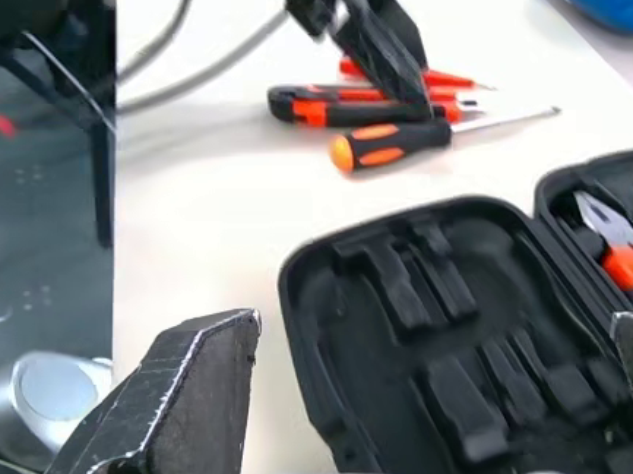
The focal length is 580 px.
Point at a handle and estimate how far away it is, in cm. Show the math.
Location: (379, 145)
Edges: (331, 155), (451, 129)
Size in the image = √((451 − 331)² + (155 − 129)²) = 123 px
True size ≈ 8.5 cm
Distance = focal length × true size / size in the image = 580 × 8.5 / 123 = 40.1 cm
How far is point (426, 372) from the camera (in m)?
0.268
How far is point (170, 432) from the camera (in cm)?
6.2
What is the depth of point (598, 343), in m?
0.270
